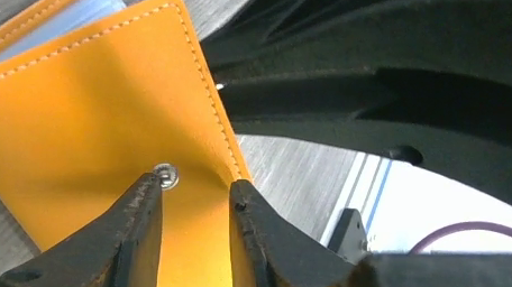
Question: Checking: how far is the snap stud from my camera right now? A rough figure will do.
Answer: 15 cm.

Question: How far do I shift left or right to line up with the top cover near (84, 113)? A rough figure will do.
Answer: Left 3 cm.

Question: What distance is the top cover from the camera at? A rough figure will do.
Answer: 14 cm.

